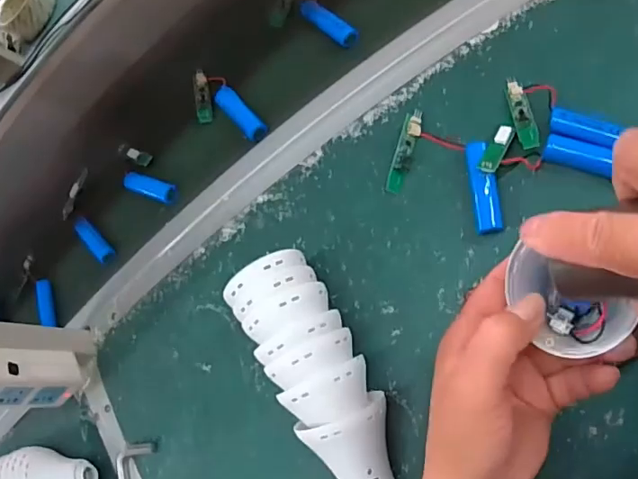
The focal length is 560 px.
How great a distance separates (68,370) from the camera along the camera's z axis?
1.543 ft

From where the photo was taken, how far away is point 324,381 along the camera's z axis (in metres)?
0.34

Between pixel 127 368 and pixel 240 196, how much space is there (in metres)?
0.20

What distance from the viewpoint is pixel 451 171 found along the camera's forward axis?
403 mm

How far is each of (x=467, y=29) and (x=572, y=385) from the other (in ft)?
0.98

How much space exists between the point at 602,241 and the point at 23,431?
64.3 centimetres

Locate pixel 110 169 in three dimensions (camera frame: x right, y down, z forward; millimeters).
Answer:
(-224, -79, 566)

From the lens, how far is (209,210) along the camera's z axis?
1.621ft

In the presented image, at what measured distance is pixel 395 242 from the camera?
0.41 metres

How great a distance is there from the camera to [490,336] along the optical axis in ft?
0.70

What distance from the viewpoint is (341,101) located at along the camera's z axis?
0.46 meters

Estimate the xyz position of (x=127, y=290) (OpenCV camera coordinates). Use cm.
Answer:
(-19.0, 4.6, 52.4)

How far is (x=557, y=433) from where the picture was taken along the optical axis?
0.33 m

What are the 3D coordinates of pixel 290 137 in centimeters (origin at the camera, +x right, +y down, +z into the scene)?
(-2.6, -8.8, 47.3)

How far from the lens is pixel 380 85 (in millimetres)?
445
